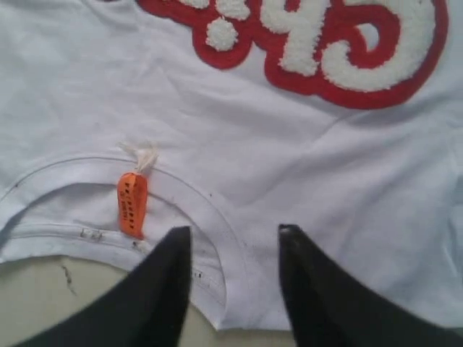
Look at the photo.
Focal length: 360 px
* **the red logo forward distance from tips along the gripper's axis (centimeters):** 13
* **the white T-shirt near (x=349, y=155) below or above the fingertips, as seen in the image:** above
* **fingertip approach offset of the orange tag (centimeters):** 11
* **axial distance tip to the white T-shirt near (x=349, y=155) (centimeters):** 12
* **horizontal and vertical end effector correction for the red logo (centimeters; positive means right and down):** (5, -5)
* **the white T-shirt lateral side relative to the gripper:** right
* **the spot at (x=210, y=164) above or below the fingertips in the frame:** above
